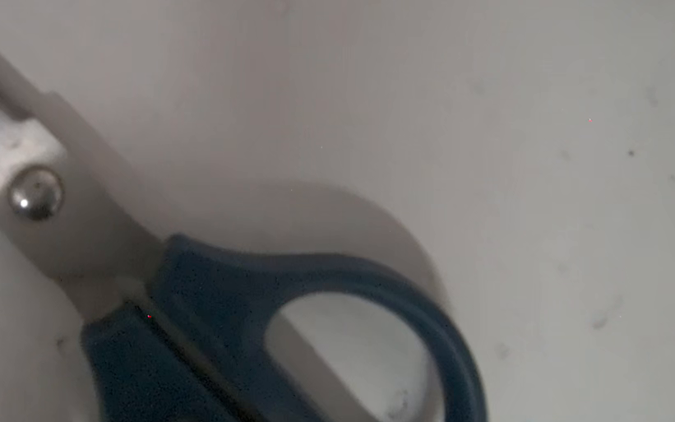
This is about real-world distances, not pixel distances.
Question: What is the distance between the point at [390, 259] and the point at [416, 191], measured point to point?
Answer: 12 mm

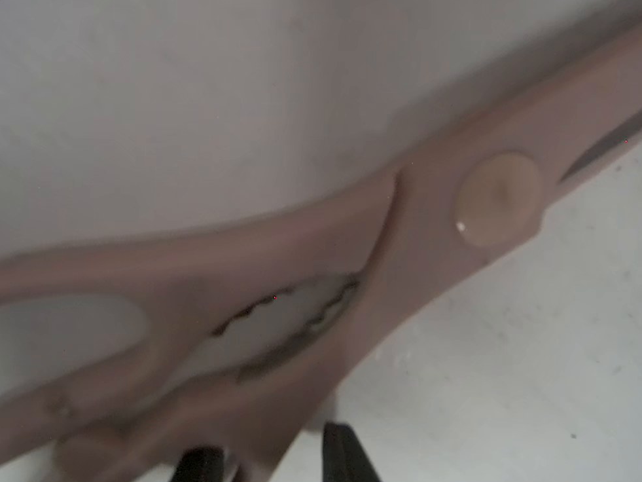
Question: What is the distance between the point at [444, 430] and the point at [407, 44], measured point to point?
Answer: 82 mm

